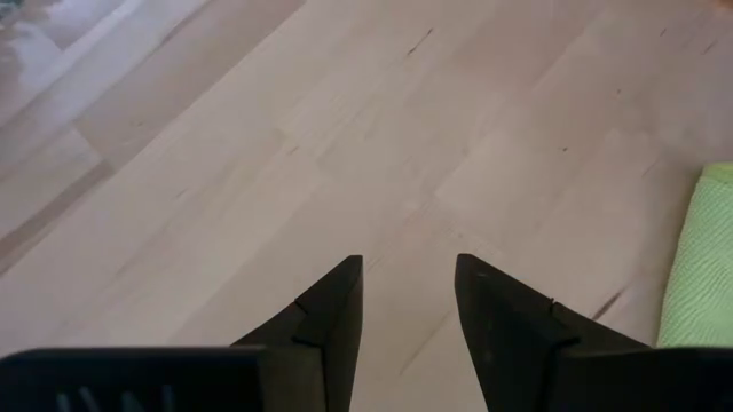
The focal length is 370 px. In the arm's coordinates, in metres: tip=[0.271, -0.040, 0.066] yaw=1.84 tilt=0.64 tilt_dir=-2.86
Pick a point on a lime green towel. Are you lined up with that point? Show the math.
Lime green towel: at (695, 325)
Where the gripper would land if it went straight down: (391, 294)
Gap right in the picture ≈ 0.135 m
Gap up in the picture ≈ -0.015 m
Picture right, in the arm's axes = (cos(yaw), sin(yaw)) = (cos(1.84), sin(1.84)) = (-0.266, 0.964)
Picture up, in the arm's axes = (-sin(yaw), cos(yaw)) = (-0.964, -0.266)
Move = gap right × picture right + gap up × picture up = 0.135 × (-0.266, 0.964) + (-0.015) × (-0.964, -0.266) = (-0.021, 0.134) m
Target = tip + move = (0.271, -0.040) + (-0.021, 0.134) = (0.250, 0.094) m
Length of the move = √((-0.021)² + 0.134²) = 0.136 m
Lined up (within 0.02 m)? 0.136 ≥ 0.02, so no
